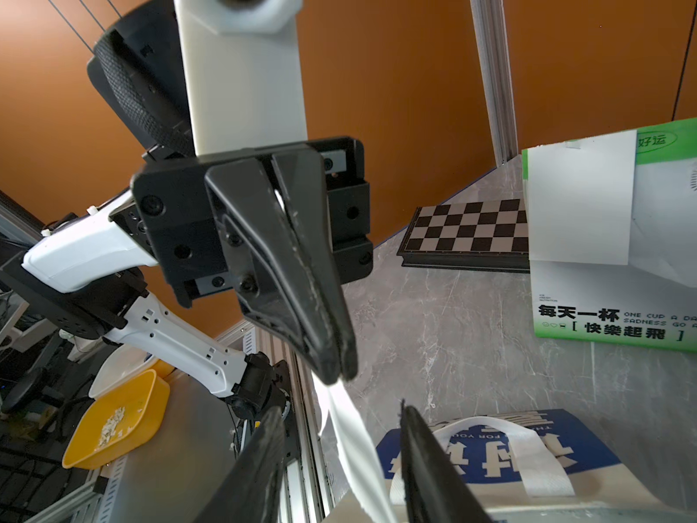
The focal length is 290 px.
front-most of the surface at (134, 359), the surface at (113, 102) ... surface at (113, 102)
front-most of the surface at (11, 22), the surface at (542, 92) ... surface at (11, 22)
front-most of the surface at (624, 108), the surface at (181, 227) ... surface at (181, 227)
